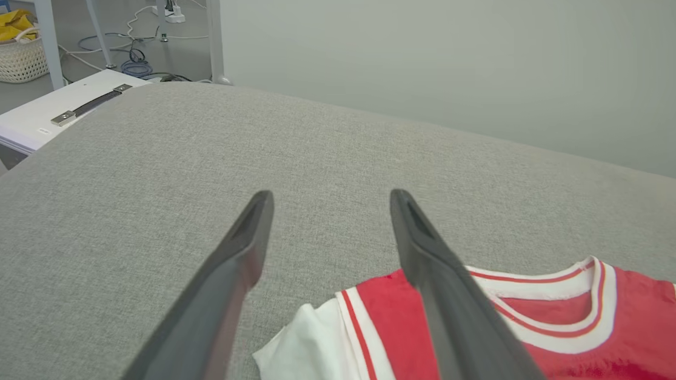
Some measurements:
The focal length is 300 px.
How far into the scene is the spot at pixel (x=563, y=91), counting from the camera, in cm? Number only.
59.8
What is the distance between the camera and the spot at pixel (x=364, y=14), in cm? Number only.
54.1
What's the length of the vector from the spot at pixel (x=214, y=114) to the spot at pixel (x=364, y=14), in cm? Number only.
36.5
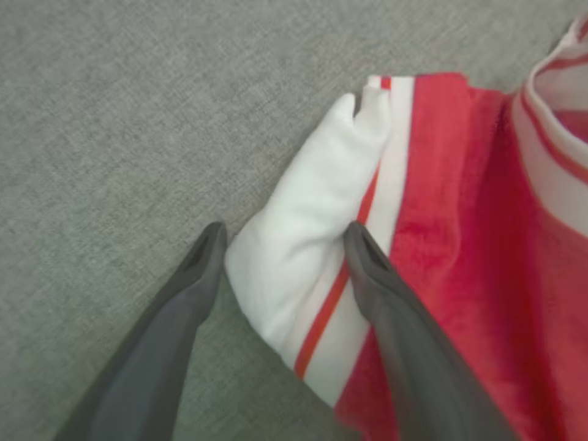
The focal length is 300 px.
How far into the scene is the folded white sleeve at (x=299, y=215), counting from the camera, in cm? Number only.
9.1
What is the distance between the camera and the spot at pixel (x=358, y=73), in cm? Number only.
11.2
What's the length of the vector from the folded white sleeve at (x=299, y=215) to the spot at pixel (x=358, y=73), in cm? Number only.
6.2
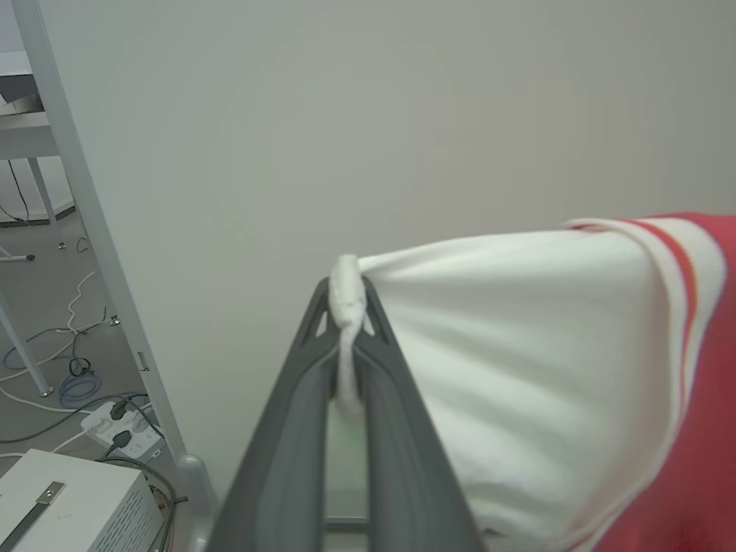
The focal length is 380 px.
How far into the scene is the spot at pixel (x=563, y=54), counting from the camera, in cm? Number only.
32.0
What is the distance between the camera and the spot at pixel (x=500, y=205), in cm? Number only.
38.4
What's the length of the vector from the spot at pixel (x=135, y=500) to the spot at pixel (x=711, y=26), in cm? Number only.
97.4
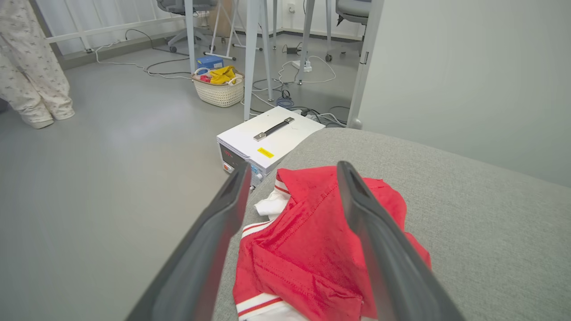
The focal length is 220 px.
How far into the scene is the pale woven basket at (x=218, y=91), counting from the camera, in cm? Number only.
123.0
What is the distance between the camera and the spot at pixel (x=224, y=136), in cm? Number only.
77.1
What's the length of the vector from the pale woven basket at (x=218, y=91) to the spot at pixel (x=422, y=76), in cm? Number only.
100.3
